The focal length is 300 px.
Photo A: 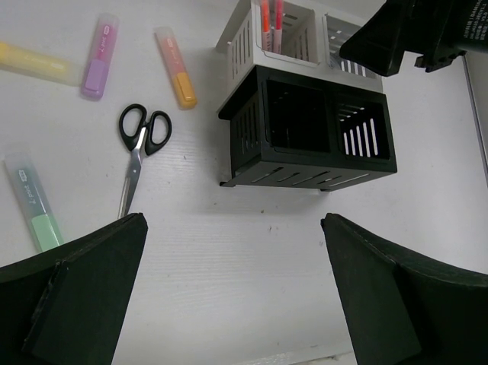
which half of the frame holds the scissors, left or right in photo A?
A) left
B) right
A
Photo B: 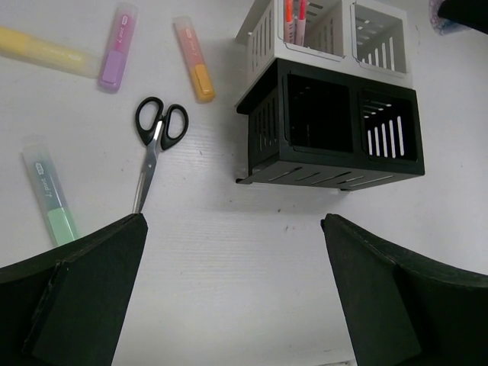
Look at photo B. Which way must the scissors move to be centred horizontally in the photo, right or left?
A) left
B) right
B
